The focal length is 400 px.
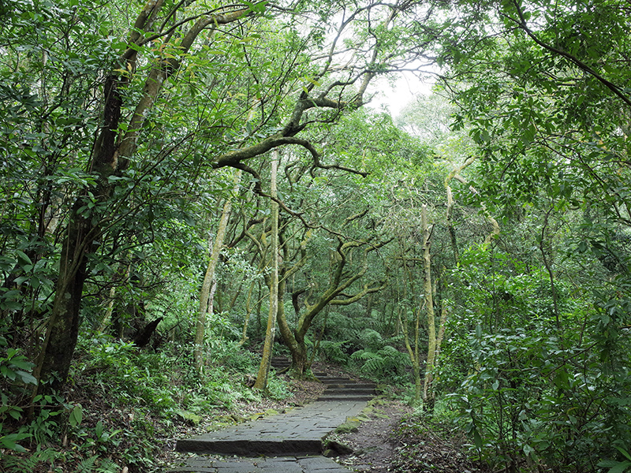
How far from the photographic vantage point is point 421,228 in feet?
31.3

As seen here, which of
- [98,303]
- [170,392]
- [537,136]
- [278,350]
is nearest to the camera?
[537,136]

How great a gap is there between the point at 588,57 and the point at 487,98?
793 millimetres

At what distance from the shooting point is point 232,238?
1434cm

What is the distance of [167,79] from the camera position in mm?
3402

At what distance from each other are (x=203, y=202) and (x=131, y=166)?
0.72 meters

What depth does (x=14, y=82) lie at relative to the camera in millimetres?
3449

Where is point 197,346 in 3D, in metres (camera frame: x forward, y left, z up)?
(7.66, 2.28, -2.12)

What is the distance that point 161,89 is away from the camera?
13.5 feet

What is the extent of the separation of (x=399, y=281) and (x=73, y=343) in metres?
15.8

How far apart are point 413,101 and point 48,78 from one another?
23.5 m

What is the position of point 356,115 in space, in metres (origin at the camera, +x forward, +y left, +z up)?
(9.91, -1.01, 3.02)

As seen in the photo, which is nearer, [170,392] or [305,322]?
[170,392]

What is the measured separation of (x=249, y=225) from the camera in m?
12.6

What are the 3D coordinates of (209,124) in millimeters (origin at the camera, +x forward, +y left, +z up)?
(3318, 887, 933)

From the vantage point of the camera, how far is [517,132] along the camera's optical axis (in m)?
4.09

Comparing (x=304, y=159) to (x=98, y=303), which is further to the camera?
(x=304, y=159)

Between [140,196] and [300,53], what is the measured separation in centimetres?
431

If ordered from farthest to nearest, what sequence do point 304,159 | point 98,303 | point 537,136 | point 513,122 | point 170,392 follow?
point 304,159 > point 170,392 > point 98,303 > point 537,136 > point 513,122

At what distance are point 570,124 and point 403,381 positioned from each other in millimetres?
12653

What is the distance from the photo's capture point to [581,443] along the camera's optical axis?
255 cm

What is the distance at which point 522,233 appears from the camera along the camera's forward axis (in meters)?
10.1

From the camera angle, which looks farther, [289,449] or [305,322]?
[305,322]
